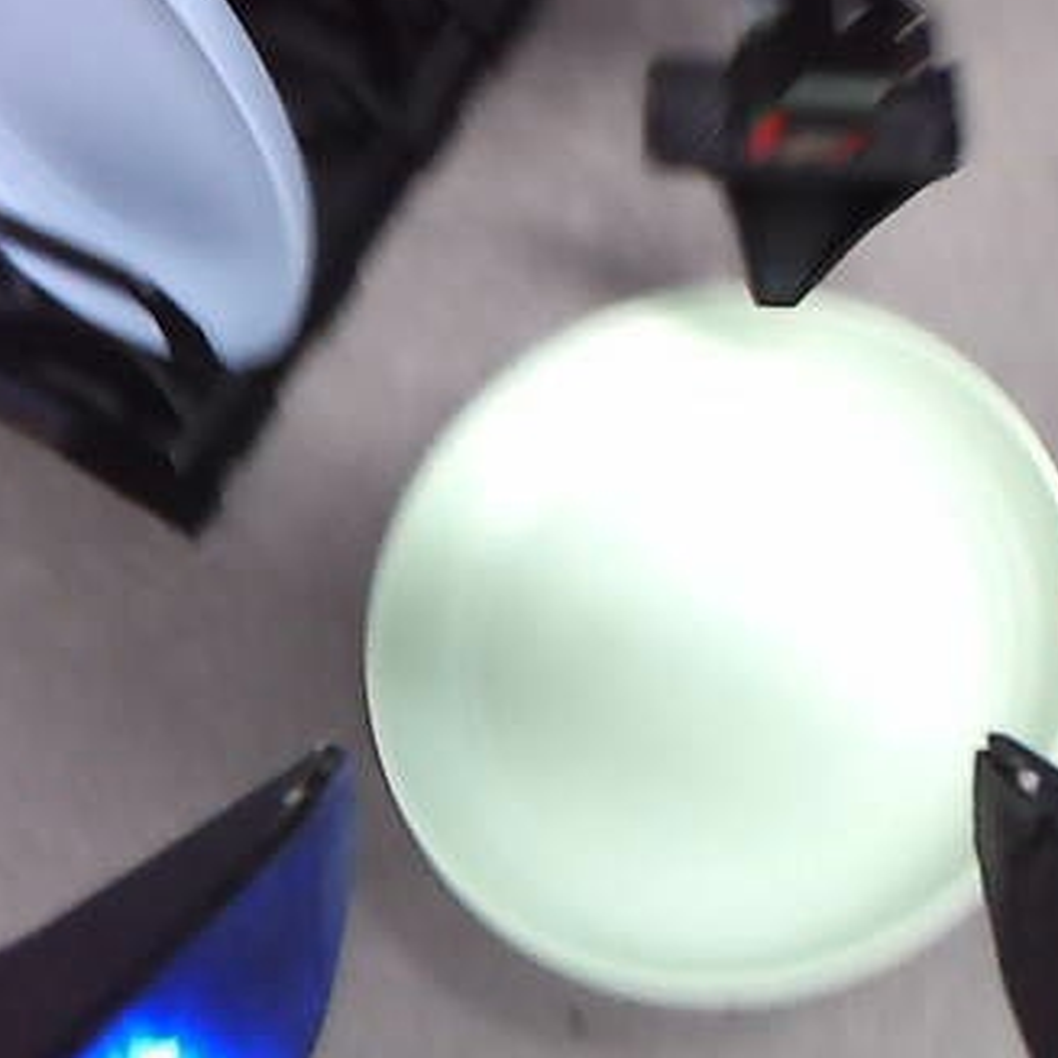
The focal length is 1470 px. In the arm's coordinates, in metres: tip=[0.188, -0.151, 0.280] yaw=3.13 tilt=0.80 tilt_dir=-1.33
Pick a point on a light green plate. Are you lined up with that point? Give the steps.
Light green plate: at (723, 639)
Spot straight below the gripper: (942, 1010)
Gap right in the picture ≈ -0.053 m
Gap up in the picture ≈ 0.100 m
Picture right, in the arm's axes = (cos(yaw), sin(yaw)) = (cos(3.13), sin(3.13)) = (-1.000, 0.012)
Picture up, in the arm's axes = (-sin(yaw), cos(yaw)) = (-0.012, -1.000)
Move = gap right * picture right + gap up * picture up = -0.053 * (-1.000, 0.012) + 0.100 * (-0.012, -1.000) = (0.052, -0.101) m
Goal = tip + move = (0.188, -0.151) + (0.052, -0.101) = (0.240, -0.252) m
Distance to move = sqrt(0.052^2 + (-0.101)^2) = 0.114 m
Lined up (within 0.02 m)? 0.114 >= 0.02, so no
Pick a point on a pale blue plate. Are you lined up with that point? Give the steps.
Pale blue plate: at (30, 8)
Spot straight below the gripper: (942, 1010)
Gap right in the picture ≈ -0.233 m
Gap up in the picture ≈ 0.277 m
Picture right, in the arm's axes = (cos(yaw), sin(yaw)) = (cos(3.13), sin(3.13)) = (-1.000, 0.012)
Picture up, in the arm's axes = (-sin(yaw), cos(yaw)) = (-0.012, -1.000)
Move = gap right * picture right + gap up * picture up = -0.233 * (-1.000, 0.012) + 0.277 * (-0.012, -1.000) = (0.230, -0.280) m
Goal = tip + move = (0.188, -0.151) + (0.230, -0.280) = (0.418, -0.431) m
Distance to move = sqrt(0.230^2 + (-0.280)^2) = 0.362 m
Lined up (within 0.02 m)? 0.362 >= 0.02, so no
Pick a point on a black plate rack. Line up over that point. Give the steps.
Black plate rack: at (95, 380)
Spot straight below the gripper: (942, 1010)
Gap right in the picture ≈ -0.254 m
Gap up in the picture ≈ 0.199 m
Picture right, in the arm's axes = (cos(yaw), sin(yaw)) = (cos(3.13), sin(3.13)) = (-1.000, 0.012)
Picture up, in the arm's axes = (-sin(yaw), cos(yaw)) = (-0.012, -1.000)
Move = gap right * picture right + gap up * picture up = -0.254 * (-1.000, 0.012) + 0.199 * (-0.012, -1.000) = (0.252, -0.202) m
Goal = tip + move = (0.188, -0.151) + (0.252, -0.202) = (0.440, -0.353) m
Distance to move = sqrt(0.252^2 + (-0.202)^2) = 0.323 m
Lined up before moving (within 0.02 m)? 0.323 >= 0.02, so no
